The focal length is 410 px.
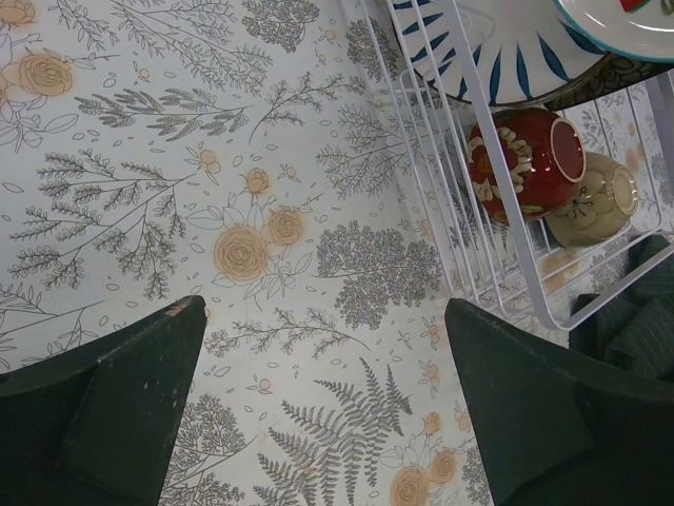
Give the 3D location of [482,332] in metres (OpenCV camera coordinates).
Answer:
(0.044, 0.021, 0.117)

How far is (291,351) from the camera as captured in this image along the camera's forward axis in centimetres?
30.2

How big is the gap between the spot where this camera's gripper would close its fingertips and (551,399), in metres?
0.083

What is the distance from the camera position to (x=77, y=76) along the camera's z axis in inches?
10.04

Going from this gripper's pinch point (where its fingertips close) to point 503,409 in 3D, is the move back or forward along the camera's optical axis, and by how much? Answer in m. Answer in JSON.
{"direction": "back", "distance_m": 0.047}

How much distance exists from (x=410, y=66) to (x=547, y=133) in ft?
0.428

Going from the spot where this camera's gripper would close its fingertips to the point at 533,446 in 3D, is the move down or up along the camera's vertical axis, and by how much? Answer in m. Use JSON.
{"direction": "down", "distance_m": 0.023}

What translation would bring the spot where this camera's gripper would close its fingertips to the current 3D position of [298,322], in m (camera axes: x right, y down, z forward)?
(-0.021, 0.030, 0.158)

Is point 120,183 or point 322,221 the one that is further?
point 322,221

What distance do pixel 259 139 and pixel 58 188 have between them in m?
0.137

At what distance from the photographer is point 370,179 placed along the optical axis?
35.8 cm

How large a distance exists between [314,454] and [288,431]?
2.8 centimetres

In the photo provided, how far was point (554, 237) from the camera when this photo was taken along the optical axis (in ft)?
1.559

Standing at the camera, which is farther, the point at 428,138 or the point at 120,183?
the point at 428,138

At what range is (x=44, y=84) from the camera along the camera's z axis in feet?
0.806

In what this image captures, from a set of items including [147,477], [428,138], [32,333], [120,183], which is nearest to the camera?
[147,477]

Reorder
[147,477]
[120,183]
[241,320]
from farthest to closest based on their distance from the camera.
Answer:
[241,320]
[120,183]
[147,477]

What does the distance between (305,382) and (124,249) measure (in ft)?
0.507

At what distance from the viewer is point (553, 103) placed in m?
0.450

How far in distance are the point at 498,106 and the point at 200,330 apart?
330mm

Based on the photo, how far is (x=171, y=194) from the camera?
274 millimetres

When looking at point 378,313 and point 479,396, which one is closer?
point 479,396

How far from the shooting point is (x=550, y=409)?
8.1 cm

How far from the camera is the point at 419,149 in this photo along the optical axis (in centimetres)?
39.2

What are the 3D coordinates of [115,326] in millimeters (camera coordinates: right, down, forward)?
(-129, 42, 248)

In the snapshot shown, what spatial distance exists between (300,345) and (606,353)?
0.351 metres

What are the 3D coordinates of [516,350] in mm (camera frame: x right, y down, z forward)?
(44, 22, 96)
